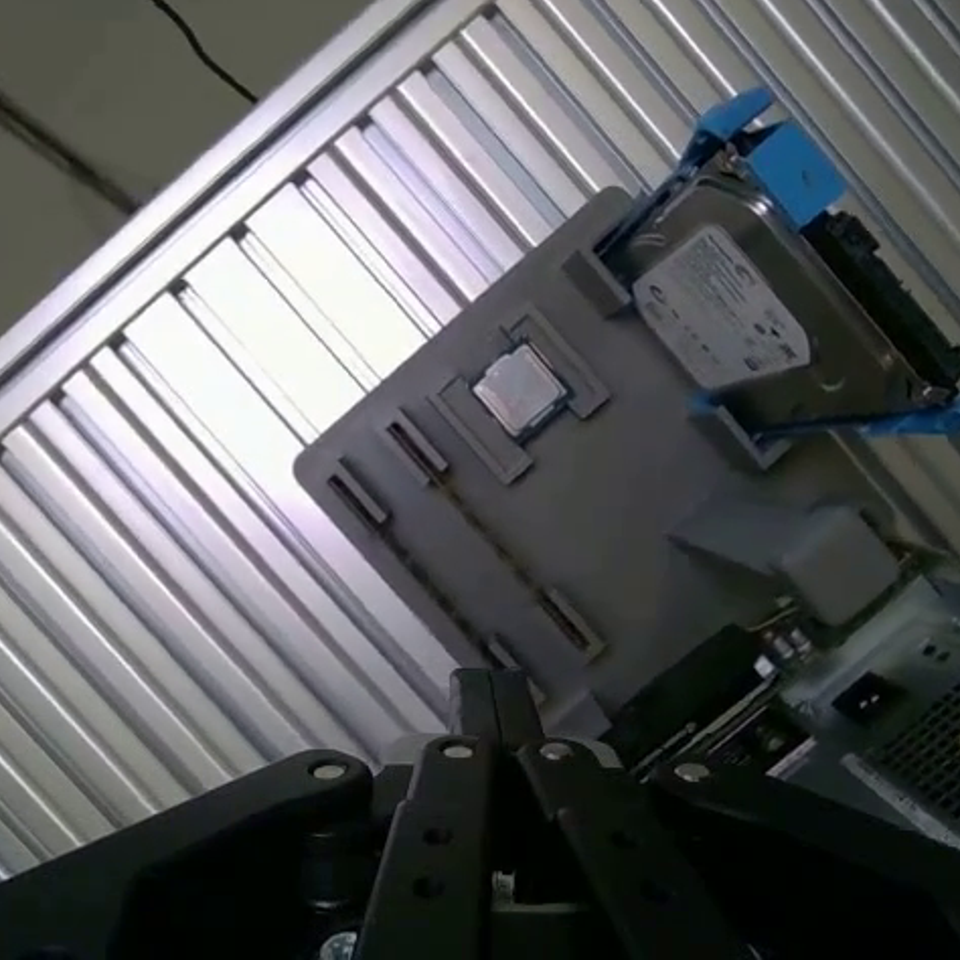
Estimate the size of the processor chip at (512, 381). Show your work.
Actual size ~ 3.4 cm
Endpoints: (495, 361), (544, 417)
Size in pixels = sqrt((544 - 495)**2 + (417 - 361)**2) = 74 px
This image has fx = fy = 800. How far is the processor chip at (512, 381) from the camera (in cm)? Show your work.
Depth = focal length * actual size / size in pixels = 800 * 3.4 / 74 = 36.8 cm
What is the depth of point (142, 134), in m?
1.049
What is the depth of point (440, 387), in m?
0.365
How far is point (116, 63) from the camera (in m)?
1.053
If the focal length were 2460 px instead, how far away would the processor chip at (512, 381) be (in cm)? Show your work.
Depth = focal length * actual size / size in pixels = 2460 * 3.4 / 74 = 113.0 cm
